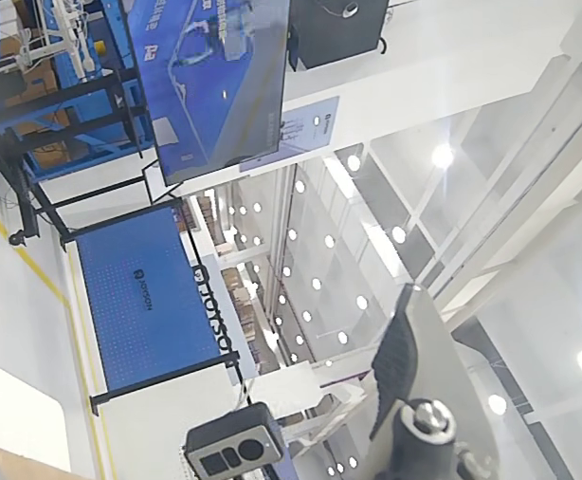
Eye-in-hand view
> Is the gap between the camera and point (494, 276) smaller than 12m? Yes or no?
yes
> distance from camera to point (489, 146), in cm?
550.0
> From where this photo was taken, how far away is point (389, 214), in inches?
251.4
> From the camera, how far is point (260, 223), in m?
6.345
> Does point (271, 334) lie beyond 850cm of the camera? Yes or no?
no
